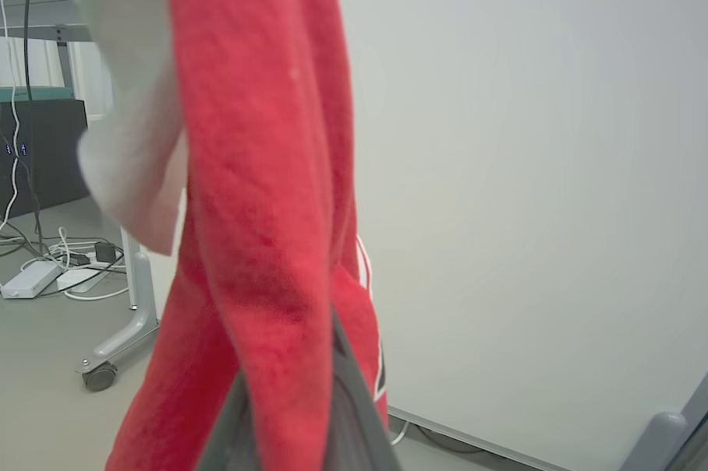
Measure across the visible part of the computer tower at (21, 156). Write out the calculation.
True span ≈ 45.8 cm
Endpoints: (17, 101), (26, 213)
Apparent span = √((26 - 17)² + (213 - 101)²) = 112 px
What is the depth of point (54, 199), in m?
1.853
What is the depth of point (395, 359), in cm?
65.8
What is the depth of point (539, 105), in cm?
43.8
